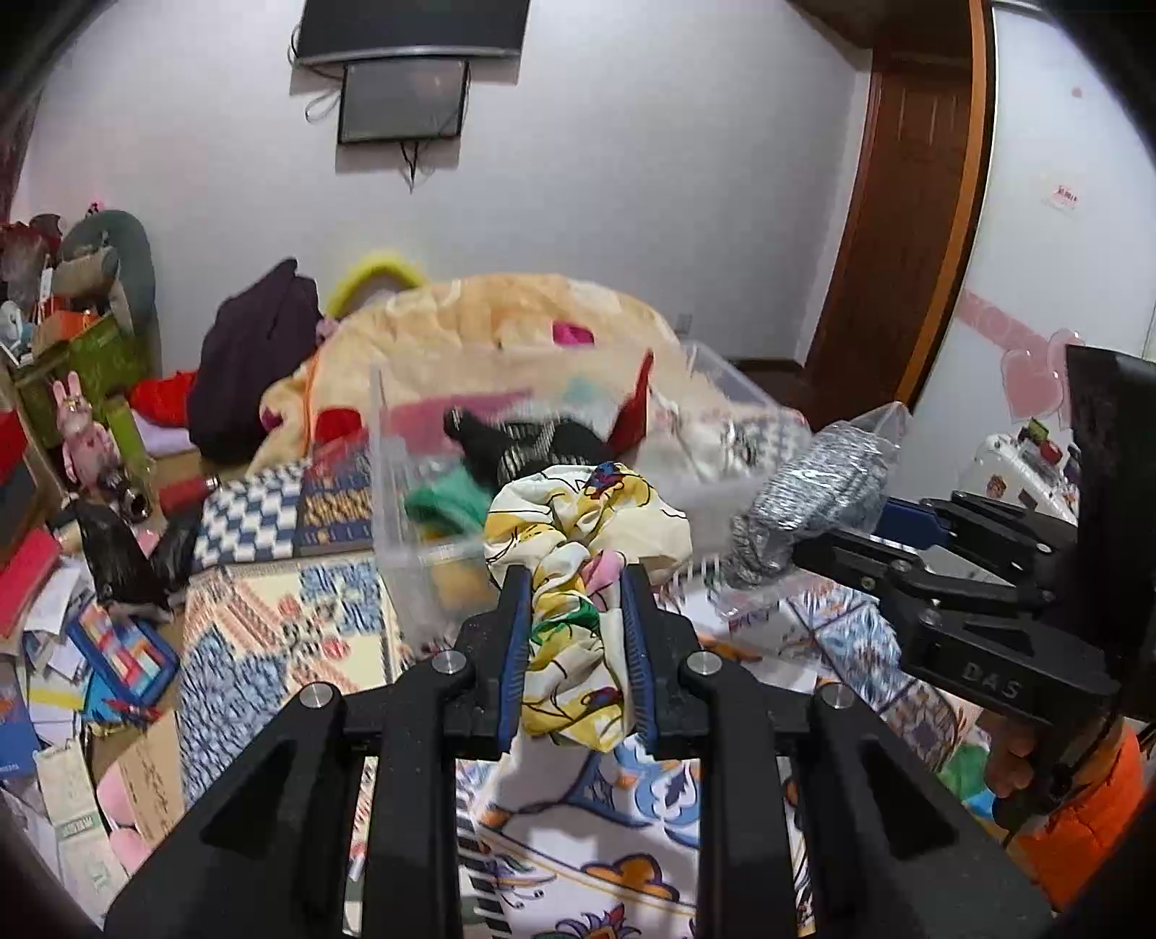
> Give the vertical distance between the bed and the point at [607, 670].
about 104 millimetres
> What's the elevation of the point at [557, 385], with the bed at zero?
about 48 millimetres
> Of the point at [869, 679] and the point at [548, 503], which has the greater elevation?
the point at [548, 503]
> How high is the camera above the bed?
about 208 millimetres
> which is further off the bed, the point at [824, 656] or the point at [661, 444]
the point at [661, 444]
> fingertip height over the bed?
about 99 millimetres
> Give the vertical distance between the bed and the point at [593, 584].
about 104 millimetres
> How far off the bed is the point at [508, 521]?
about 107 millimetres
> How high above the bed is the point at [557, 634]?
about 108 millimetres
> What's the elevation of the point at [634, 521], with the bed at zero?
about 110 millimetres
